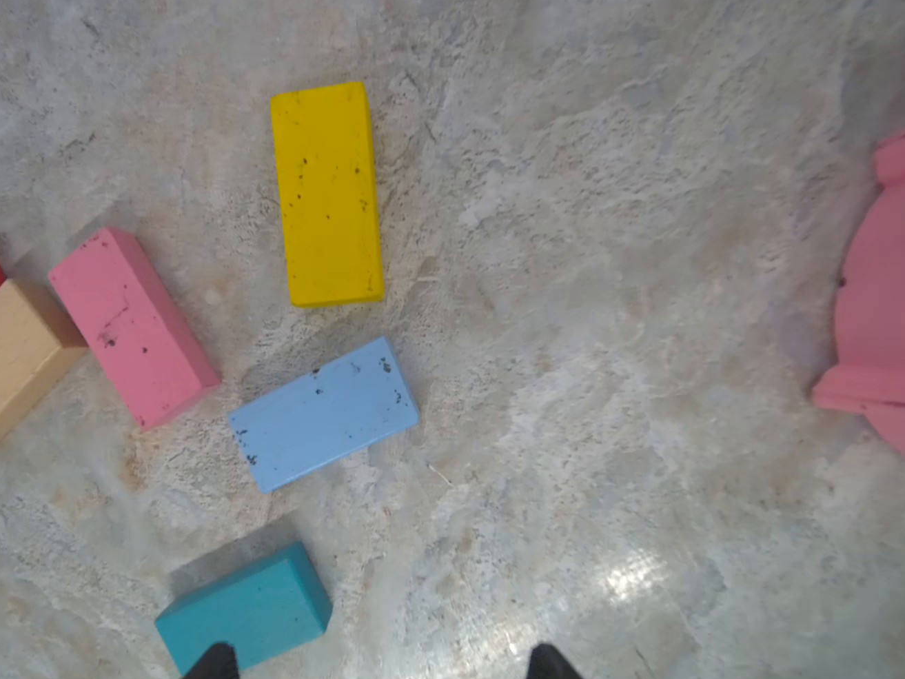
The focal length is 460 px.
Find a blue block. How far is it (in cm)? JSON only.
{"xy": [324, 416], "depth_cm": 15.6}
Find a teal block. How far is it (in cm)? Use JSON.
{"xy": [255, 608], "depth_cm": 16.7}
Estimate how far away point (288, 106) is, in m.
0.145
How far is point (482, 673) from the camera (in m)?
0.177
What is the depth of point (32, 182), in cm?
17.3
